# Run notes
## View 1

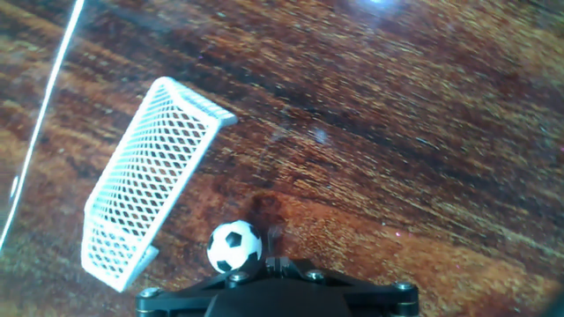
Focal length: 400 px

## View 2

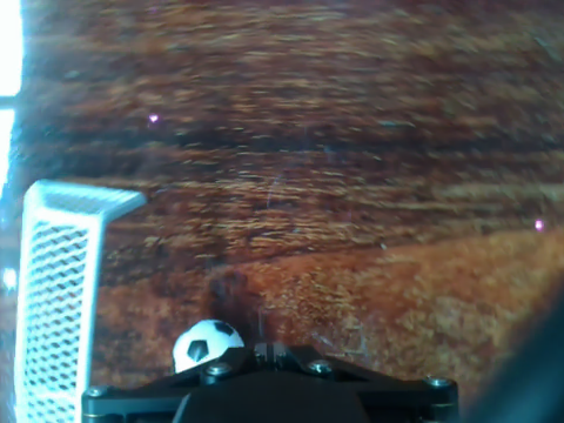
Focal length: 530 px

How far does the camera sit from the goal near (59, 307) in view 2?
0.216 m
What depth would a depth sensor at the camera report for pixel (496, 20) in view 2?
0.254 m
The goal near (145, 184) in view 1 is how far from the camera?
0.224 m
